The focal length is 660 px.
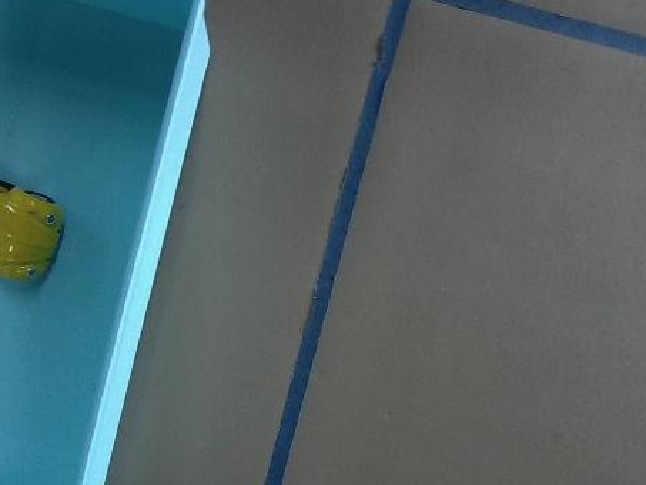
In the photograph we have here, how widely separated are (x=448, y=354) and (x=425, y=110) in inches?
5.67

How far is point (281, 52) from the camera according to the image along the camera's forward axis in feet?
1.233

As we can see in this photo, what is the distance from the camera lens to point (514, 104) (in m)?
0.383

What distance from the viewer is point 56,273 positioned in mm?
379

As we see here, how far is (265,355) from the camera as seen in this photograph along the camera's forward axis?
392 mm

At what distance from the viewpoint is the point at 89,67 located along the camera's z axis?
0.370 meters

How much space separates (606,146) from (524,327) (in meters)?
0.115

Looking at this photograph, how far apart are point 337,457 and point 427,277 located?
0.122 metres

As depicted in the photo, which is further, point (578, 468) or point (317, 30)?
point (578, 468)

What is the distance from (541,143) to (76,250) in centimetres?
27.6

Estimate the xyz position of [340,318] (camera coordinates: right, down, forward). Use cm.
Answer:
(1.0, 4.5, 39.1)

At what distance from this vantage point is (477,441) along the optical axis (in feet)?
1.314

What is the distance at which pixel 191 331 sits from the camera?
38.9cm

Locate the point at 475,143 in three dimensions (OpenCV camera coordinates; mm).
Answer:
(88, -57, 384)

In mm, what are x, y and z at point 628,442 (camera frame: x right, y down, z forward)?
(185, 122, 404)

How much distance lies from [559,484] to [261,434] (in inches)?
7.27

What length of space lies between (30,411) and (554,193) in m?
0.334

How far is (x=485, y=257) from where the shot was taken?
391 millimetres

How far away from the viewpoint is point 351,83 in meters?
0.379
